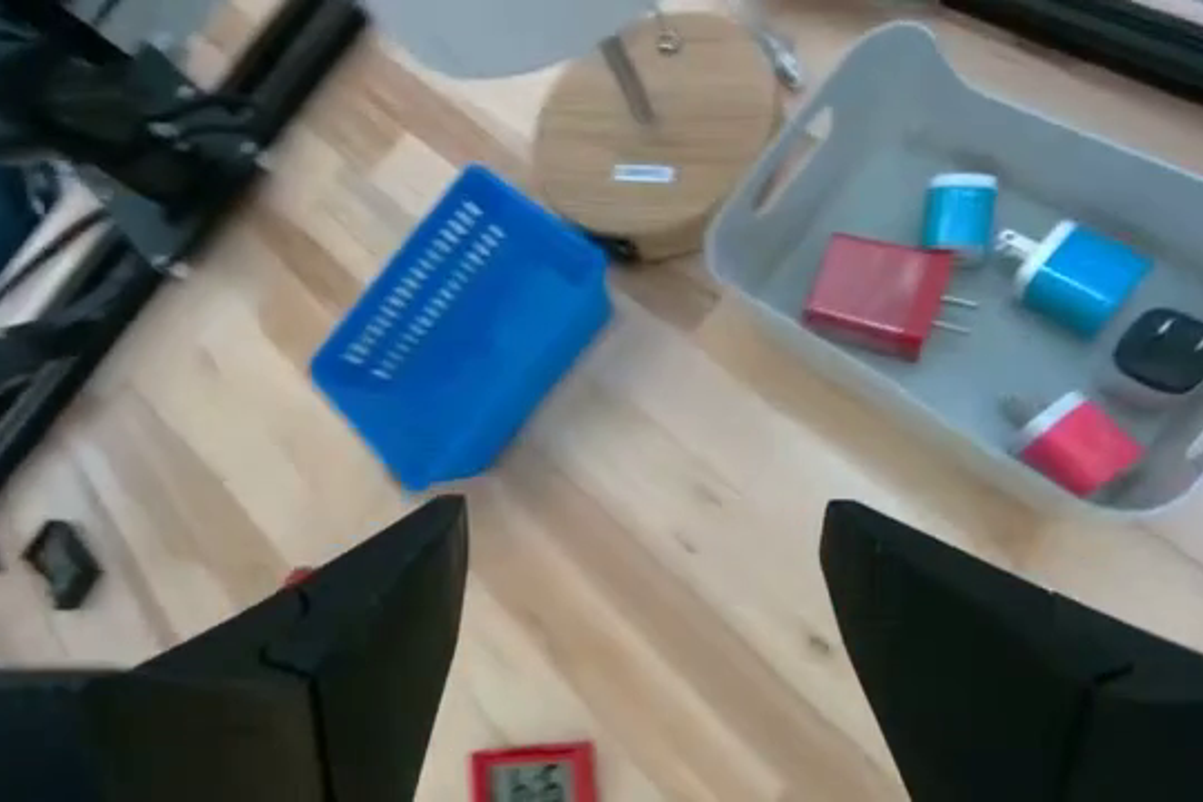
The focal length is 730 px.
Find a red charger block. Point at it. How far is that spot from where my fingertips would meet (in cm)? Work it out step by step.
Where the fingertips would meet: pixel (651, 527), depth ≈ 10.9 cm
Red charger block: pixel (878, 288), depth ≈ 32.9 cm
Ahead = object depth − fingertip depth = 32.9 − 10.9 = 22.0 cm
Right of the fingertips ≈ 12.5 cm
Down from the fingertips ≈ -7.2 cm
Total distance = √(ahead² + right² + down²) = √(22.0² + 12.5² + (-7.2)²) = 26.3 cm
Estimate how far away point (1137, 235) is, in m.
0.31
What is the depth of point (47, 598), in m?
0.53
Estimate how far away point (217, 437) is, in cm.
50.7
